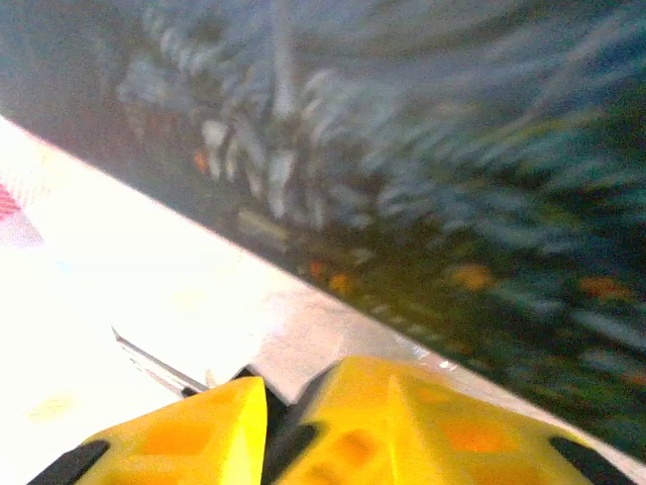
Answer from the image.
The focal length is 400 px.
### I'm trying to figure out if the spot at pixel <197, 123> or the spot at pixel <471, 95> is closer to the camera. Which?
That would be the spot at pixel <471, 95>.

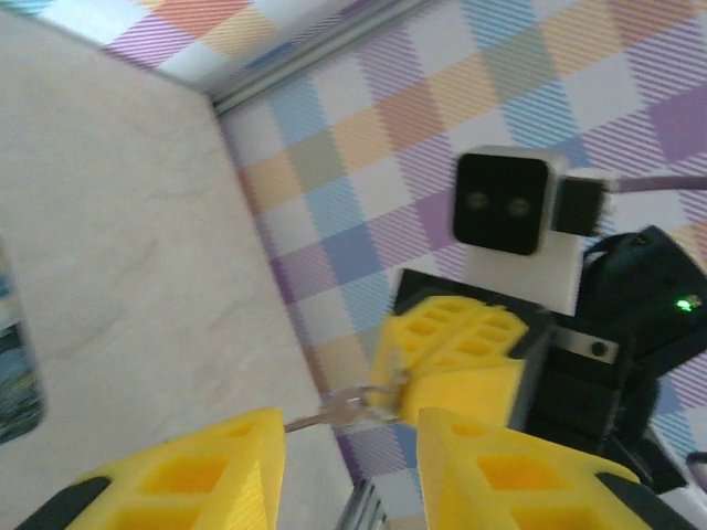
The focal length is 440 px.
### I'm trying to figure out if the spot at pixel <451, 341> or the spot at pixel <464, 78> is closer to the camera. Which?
That would be the spot at pixel <451, 341>.

